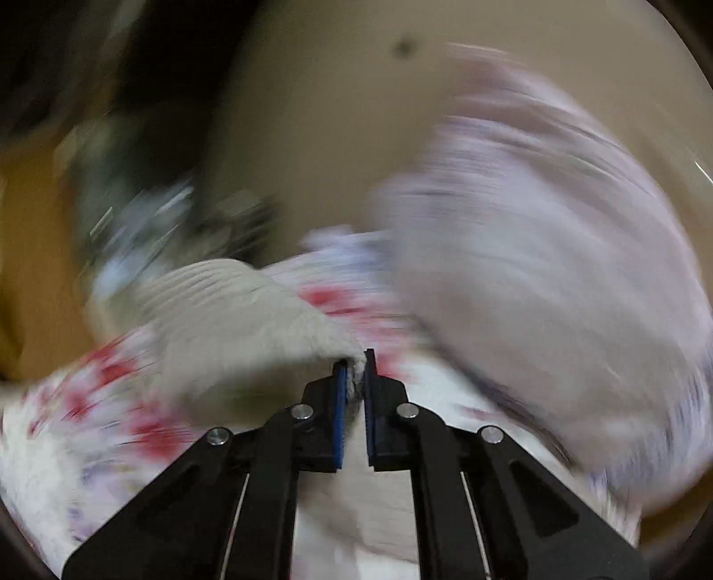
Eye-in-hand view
Prompt: Estimate the real-world distance between the spot at pixel 336,497 and the spot at pixel 411,103. A rough figure will do.
Response: It's about 50 cm.

Prompt: distance camera the spot at pixel 532,210
A rough figure will do.
Response: Roughly 21 cm from the viewpoint.

Prompt: For this image, determine the depth of the spot at pixel 496,103. A rough figure will do.
Response: I'd estimate 24 cm.

Prompt: Compare the spot at pixel 587,229 with the spot at pixel 336,497: which one is closer to the camera?
Response: The spot at pixel 336,497 is closer.

Prompt: Can you estimate how far the spot at pixel 496,103 is from the spot at pixel 532,210? A rough figure will do.
Response: About 15 cm, straight-line.

